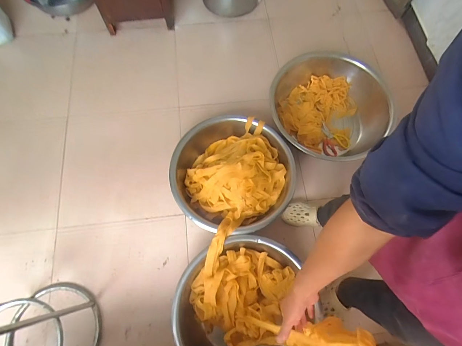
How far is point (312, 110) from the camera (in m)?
1.335
